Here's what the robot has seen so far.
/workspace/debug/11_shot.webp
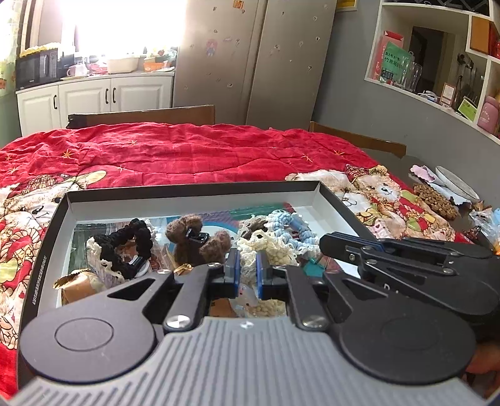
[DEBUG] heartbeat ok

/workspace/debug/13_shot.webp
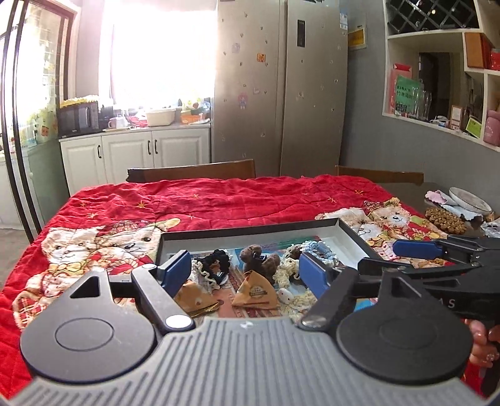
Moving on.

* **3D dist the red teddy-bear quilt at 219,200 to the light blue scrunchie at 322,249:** 276mm
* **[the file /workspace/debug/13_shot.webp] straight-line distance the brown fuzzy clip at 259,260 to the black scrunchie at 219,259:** 58mm
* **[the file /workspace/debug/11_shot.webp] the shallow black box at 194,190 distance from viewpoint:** 250mm
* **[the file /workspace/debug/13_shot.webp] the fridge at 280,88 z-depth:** 1343mm
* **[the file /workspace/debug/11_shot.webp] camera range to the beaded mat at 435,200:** 454mm
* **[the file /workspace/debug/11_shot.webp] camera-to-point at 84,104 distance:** 1269mm
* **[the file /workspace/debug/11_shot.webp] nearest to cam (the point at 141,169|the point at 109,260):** the point at 109,260
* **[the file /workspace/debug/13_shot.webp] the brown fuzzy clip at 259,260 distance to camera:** 296mm
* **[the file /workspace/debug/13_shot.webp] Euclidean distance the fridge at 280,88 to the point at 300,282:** 1322mm
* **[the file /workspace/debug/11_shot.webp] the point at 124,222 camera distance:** 220mm
